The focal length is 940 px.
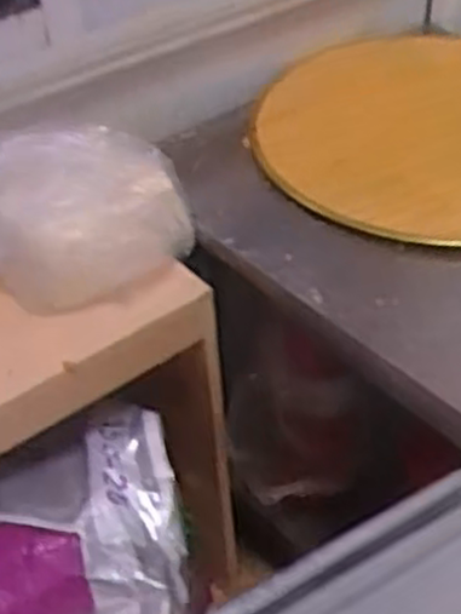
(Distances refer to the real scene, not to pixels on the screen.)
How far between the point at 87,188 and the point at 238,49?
13.34 inches

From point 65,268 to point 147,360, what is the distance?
0.461ft

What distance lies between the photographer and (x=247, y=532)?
1644 millimetres

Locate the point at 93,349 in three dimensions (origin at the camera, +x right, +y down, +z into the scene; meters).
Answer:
(-0.149, 0.047, 1.040)

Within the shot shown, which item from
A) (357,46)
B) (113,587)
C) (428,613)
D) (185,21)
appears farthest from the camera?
(357,46)

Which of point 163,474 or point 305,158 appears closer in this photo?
point 163,474

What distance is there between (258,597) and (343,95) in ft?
2.45

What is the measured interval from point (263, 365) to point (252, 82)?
37.9 centimetres

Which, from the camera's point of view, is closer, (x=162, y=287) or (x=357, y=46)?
(x=162, y=287)

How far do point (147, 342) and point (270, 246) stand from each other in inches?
7.10

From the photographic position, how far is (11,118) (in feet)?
3.62

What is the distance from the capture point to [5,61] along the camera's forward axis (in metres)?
1.13

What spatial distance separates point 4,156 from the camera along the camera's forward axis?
1061 mm

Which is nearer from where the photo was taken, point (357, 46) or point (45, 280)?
point (45, 280)

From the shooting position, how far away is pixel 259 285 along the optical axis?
107.4 centimetres

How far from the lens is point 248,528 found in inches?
64.51

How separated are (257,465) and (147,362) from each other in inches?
15.09

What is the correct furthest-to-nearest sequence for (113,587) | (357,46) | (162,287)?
(357,46), (162,287), (113,587)

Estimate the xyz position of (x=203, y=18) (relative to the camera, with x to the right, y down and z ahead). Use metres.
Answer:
(-0.033, -0.368, 1.230)

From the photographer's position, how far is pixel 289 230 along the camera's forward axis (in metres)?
1.12

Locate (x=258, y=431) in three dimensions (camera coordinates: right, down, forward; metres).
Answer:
(0.040, 0.179, 1.349)

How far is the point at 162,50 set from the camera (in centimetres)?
122.0

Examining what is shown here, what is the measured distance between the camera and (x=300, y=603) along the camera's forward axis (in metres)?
0.73
